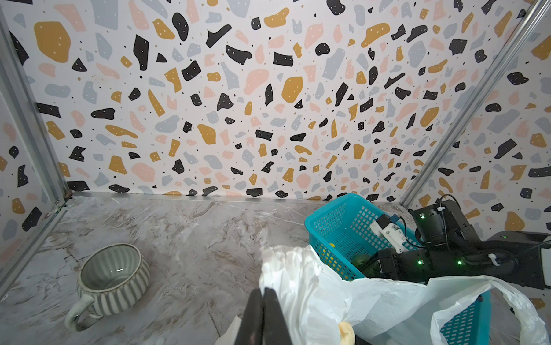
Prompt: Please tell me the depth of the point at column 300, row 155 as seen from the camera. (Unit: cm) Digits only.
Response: 68.2

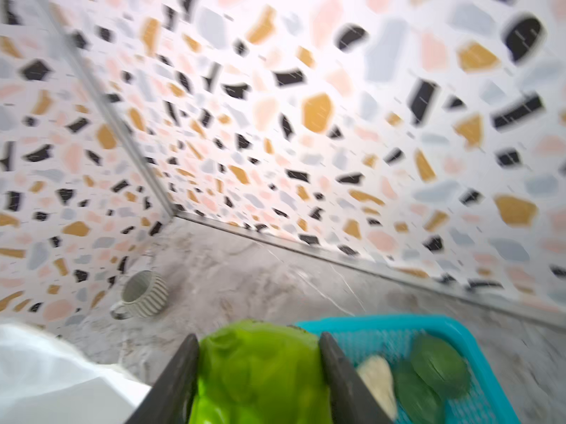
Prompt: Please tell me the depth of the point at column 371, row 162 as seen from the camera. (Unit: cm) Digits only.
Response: 43.2

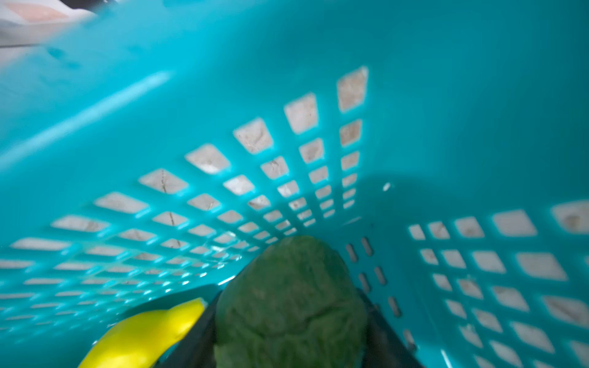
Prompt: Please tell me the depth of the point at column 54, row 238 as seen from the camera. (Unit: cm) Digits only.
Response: 5.9

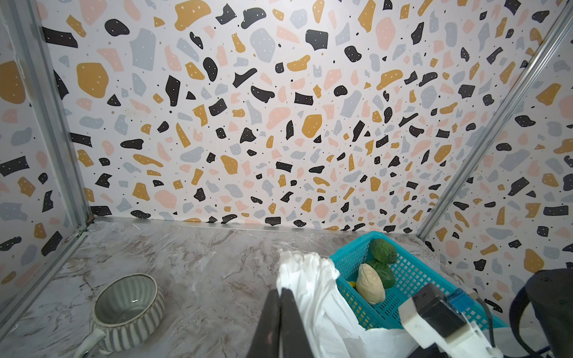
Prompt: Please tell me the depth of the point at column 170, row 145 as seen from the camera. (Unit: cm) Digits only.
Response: 51.5

